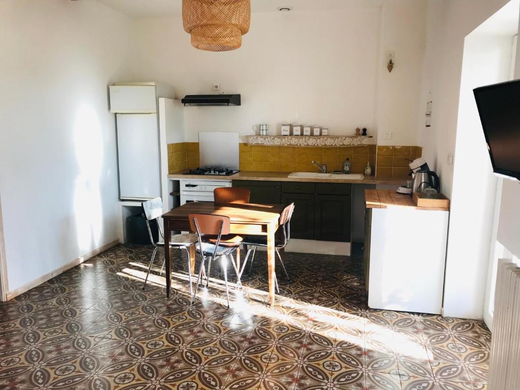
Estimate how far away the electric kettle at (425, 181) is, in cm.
400.0
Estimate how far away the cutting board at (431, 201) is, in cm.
365.0
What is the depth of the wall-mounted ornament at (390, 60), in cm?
534.4
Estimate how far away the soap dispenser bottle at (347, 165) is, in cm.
584.4
